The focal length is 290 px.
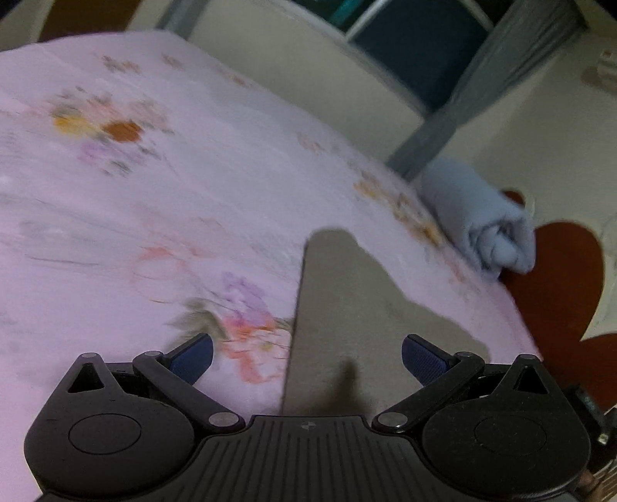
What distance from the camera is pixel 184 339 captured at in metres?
0.169

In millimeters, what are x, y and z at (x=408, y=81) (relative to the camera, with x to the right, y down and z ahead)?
(636, -1222, 1526)

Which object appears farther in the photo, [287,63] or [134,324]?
[287,63]

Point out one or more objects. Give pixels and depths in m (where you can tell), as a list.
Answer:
- blue roll [481, 219]: 0.939 m
- pants [347, 309]
- sheet [115, 201]: 0.204 m

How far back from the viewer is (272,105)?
0.790 m

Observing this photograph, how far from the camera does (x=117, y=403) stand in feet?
0.185

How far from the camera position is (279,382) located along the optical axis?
0.633 feet

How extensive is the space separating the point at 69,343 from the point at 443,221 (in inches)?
49.12

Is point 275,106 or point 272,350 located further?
point 275,106

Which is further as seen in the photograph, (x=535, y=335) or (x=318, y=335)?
(x=535, y=335)

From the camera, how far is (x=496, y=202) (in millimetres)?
921

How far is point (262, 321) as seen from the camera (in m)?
0.223

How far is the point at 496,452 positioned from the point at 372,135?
76.04 inches

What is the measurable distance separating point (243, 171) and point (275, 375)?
0.291 m

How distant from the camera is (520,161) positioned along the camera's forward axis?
4.628 feet

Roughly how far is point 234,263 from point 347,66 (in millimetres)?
1694

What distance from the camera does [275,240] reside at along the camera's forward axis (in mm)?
315

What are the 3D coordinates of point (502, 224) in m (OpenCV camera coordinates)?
(0.758, -0.173, 0.956)
